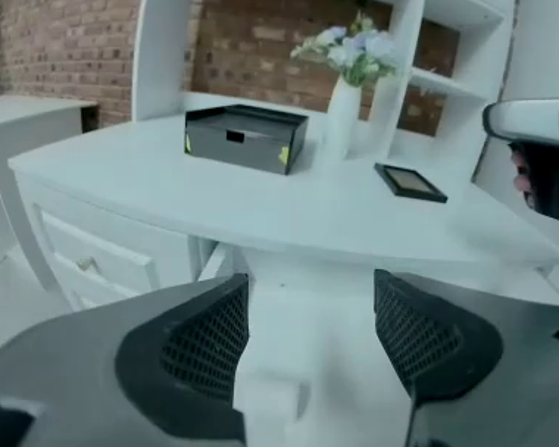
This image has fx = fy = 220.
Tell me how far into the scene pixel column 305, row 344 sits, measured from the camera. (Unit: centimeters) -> 27.1 cm.
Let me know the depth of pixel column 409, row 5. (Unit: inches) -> 12.5 in.
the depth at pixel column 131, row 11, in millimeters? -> 562 mm.
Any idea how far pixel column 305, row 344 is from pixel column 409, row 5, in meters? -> 0.733 m.
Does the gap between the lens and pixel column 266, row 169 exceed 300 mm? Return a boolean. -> True
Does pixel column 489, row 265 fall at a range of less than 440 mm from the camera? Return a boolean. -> True
